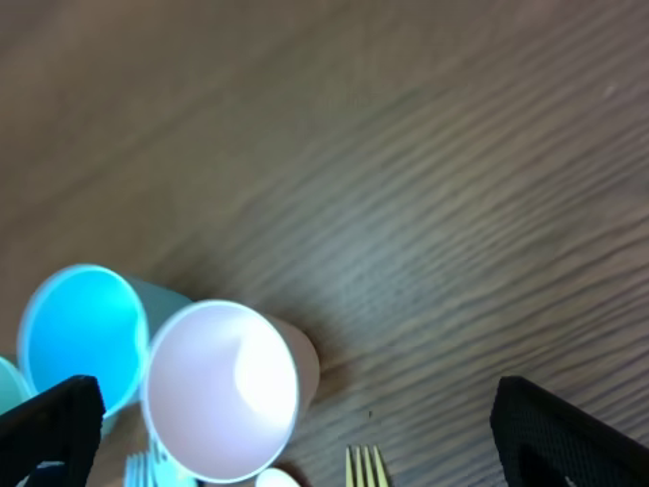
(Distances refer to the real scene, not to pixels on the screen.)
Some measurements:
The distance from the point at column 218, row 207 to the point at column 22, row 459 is 9.4 inches.
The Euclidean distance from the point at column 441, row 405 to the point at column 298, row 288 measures 4.1 inches.
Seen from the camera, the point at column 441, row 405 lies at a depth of 9.7 inches.
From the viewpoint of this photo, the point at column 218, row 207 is 11.7 inches away.
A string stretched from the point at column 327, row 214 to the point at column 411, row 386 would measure 4.4 inches.
